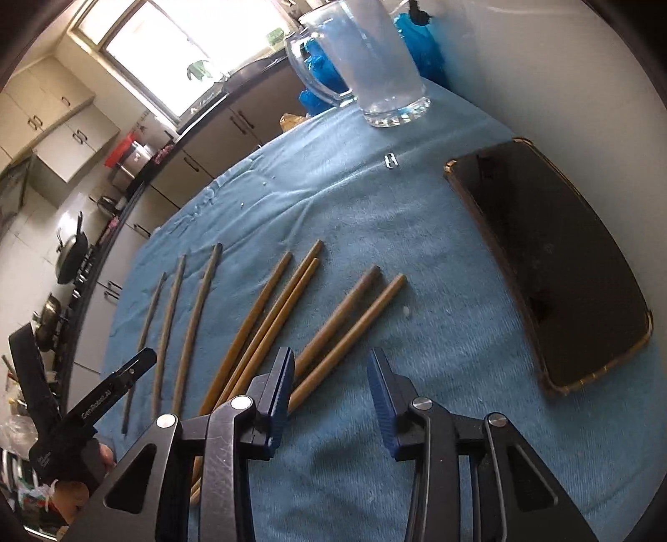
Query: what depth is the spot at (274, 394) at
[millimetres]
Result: 82
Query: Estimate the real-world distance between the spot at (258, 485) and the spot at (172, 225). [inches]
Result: 17.9
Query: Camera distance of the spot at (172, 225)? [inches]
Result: 16.1
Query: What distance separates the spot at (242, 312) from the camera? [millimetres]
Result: 192
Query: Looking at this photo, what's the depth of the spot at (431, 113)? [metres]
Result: 0.200
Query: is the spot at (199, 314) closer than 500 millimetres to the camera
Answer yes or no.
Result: yes
